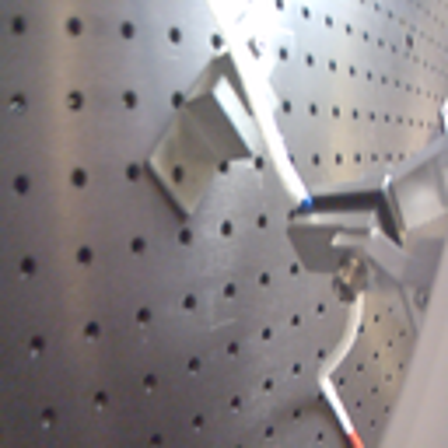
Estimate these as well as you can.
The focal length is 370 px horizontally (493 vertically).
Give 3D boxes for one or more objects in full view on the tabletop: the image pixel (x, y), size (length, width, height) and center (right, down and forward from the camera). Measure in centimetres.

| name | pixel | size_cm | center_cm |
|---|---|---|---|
| metal angle bracket | [215, 124] | [5.2, 3.0, 2.9] | [-0.6, -3.1, 16.8] |

